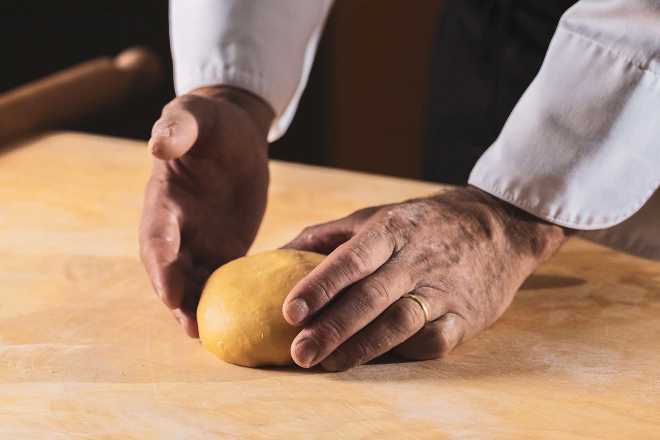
What distance is the yellow dough ball @ x=253, y=307 from the camera at? Give it in cm. No need to be exact.
58 centimetres.
Say which is nearer to the lens: the spot at pixel x=2, y=221 or the spot at pixel x=238, y=325.
The spot at pixel x=238, y=325.
Is the spot at pixel x=493, y=355 at less than 20 centimetres from the camera? (yes/no)
No.
How far into the scene is the spot at pixel x=150, y=213, counting from the camera? Give it in cm. No need to be exact.
66 centimetres.
Can you measure the spot at pixel x=493, y=355 to the yellow dough ball @ x=253, y=307? Give it in cm. No need to be exact.
15 centimetres.
